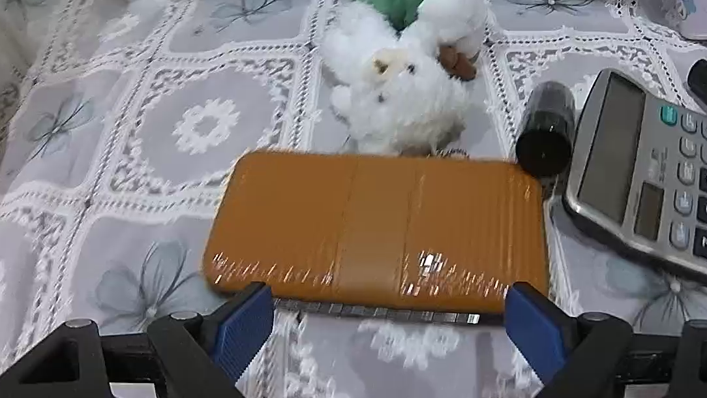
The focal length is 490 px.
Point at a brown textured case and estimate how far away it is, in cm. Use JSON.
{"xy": [355, 230], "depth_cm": 20.7}
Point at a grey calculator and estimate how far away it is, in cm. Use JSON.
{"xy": [645, 189], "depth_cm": 21.5}
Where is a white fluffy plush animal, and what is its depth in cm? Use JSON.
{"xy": [394, 94], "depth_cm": 23.5}
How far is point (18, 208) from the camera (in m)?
0.231
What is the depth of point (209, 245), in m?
0.205
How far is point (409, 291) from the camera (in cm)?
18.8
